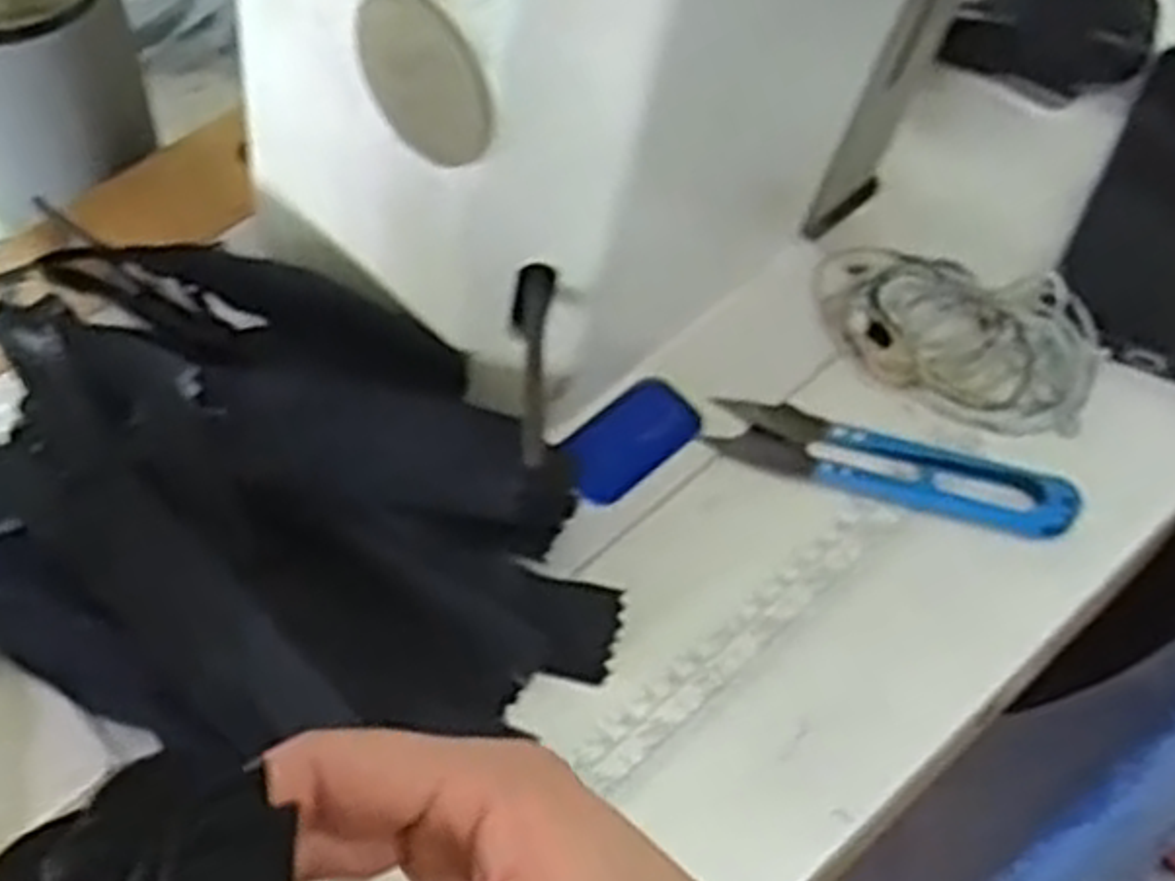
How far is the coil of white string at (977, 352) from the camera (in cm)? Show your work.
Edges: (817, 310), (1105, 352)
Physical size ≈ 9.9 cm
Size in the image = √((1105 − 817)² + (352 − 310)²) = 291 px
Focal length ≈ 1350 px
Distance from the camera = focal length × physical size / size in the image = 1350 × 9.9 / 291 = 45.9 cm
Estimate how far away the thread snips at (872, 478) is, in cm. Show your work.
Edges: (714, 404), (1081, 505)
Physical size ≈ 12.3 cm
Size in the image = √((1081 − 714)² + (505 − 404)²) = 381 px
Distance from the camera = focal length × physical size / size in the image = 1350 × 12.3 / 381 = 43.6 cm
